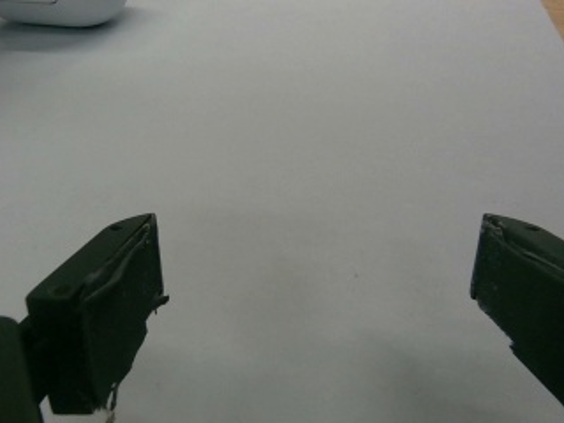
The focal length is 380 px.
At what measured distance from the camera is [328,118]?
0.22m

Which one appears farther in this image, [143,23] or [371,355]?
[143,23]

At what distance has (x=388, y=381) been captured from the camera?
0.406 feet

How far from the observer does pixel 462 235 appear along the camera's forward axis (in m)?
0.16

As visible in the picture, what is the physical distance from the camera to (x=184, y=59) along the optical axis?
0.27 metres

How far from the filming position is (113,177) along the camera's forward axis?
18.9cm

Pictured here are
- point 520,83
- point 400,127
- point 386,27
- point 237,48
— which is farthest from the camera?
point 386,27

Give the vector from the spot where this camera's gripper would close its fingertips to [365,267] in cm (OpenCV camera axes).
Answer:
(2.4, 1.6, 4.1)

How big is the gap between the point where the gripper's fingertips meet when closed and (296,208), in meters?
0.06

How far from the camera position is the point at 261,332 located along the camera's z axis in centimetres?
13.5

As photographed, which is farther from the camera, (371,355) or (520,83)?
(520,83)

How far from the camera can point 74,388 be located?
2.63 inches

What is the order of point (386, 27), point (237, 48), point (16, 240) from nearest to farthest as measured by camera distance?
point (16, 240)
point (237, 48)
point (386, 27)

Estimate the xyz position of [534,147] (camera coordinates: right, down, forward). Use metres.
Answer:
(0.137, -0.035, 0.205)

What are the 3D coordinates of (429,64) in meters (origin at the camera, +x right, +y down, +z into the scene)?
(0.103, -0.103, 0.266)

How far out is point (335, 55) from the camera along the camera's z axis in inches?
10.87

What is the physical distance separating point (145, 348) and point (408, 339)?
91mm

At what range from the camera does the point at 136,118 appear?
22.2cm

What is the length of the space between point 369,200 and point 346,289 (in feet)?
0.17

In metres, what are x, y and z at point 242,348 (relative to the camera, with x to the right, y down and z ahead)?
(-0.014, 0.047, 0.131)

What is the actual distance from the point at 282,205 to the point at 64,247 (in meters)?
0.10

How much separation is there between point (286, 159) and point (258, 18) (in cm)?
18.6

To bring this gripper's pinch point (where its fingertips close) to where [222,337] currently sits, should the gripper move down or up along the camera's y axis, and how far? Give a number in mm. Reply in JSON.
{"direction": "down", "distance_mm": 38}

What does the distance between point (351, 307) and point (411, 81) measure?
0.17 metres

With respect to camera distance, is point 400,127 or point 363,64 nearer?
point 400,127

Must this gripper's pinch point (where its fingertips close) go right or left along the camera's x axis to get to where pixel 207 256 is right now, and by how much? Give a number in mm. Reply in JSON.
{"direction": "left", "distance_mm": 40}

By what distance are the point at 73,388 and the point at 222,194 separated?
0.397 ft
